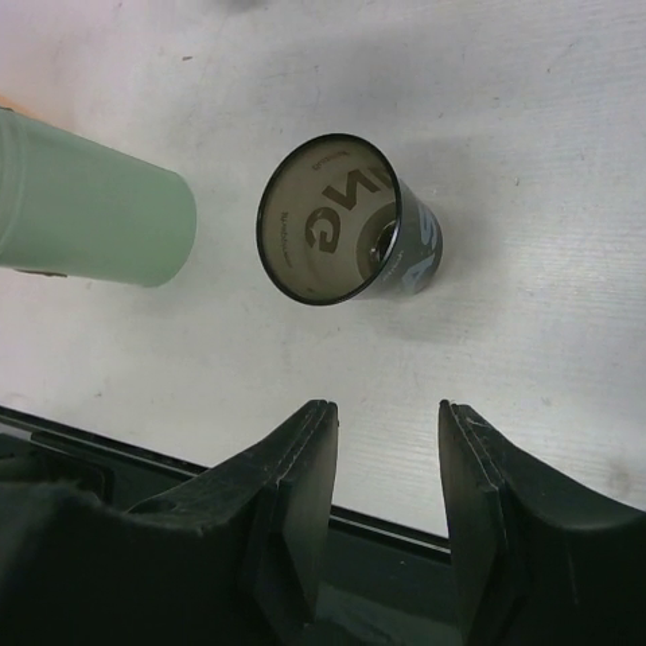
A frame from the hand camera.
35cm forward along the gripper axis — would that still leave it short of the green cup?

No

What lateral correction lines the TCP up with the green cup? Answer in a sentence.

Centering the tool tip on the green cup calls for a sideways translation of 21.1cm to the left.

